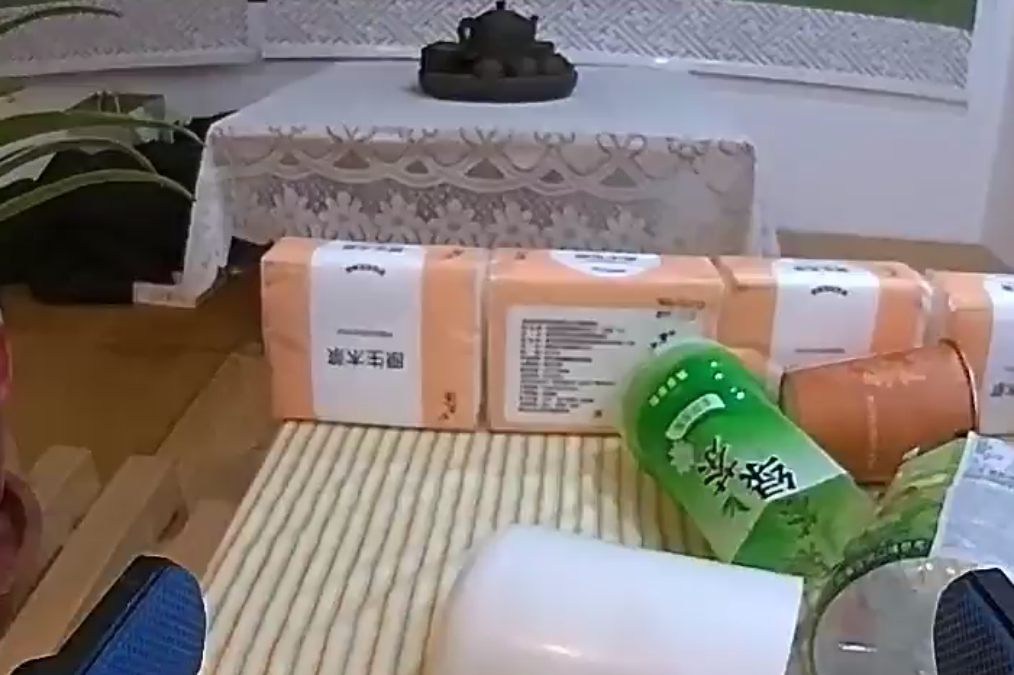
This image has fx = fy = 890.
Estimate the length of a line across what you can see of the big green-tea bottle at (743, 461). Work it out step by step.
Physical size ≈ 5.5 cm
Endpoints: (688, 513), (788, 419)
Size in the image = sqrt((788 - 688)^2 + (513 - 419)^2) = 137 px
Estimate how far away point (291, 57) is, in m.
1.72
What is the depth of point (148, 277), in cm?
128.6
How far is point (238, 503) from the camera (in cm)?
41.0
